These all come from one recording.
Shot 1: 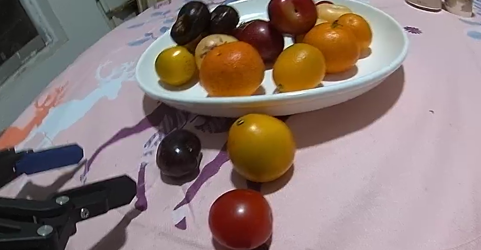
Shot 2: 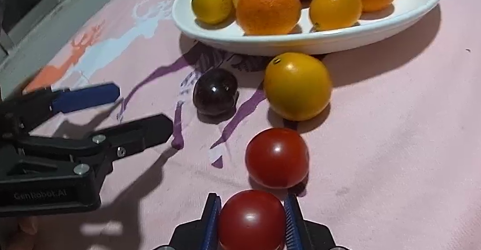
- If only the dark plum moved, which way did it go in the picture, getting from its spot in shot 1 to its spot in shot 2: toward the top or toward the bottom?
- toward the top
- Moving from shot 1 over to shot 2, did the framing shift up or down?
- down
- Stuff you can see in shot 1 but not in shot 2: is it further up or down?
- up
